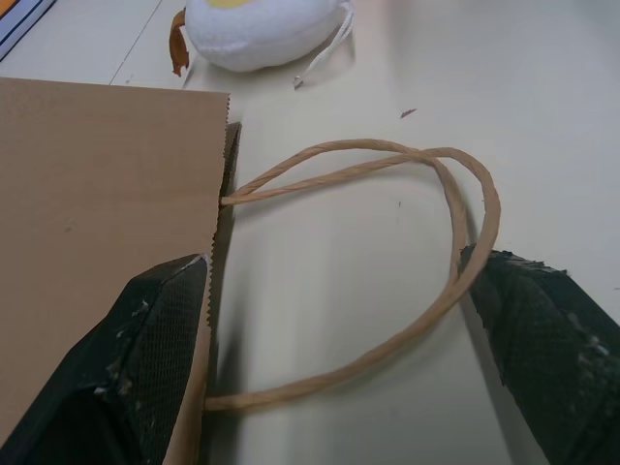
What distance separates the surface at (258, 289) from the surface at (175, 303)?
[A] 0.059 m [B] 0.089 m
[A] 0.059 m
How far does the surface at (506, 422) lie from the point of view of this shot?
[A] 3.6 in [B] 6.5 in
[A] 3.6 in
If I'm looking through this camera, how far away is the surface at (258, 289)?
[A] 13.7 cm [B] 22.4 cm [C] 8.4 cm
[A] 13.7 cm
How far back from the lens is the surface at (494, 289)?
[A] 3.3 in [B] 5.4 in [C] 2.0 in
[A] 3.3 in
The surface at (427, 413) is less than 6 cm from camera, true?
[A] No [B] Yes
[A] No
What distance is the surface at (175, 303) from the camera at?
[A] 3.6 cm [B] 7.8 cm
[B] 7.8 cm
